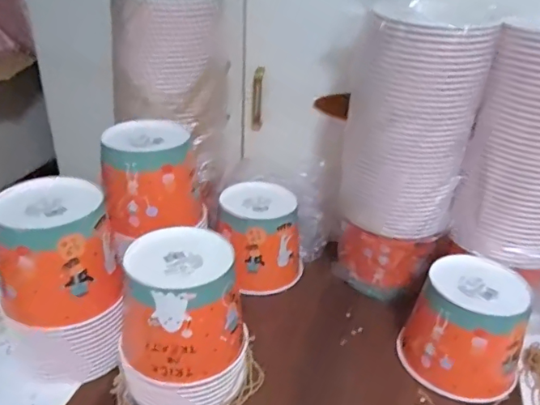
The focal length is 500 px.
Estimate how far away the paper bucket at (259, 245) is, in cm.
84.6
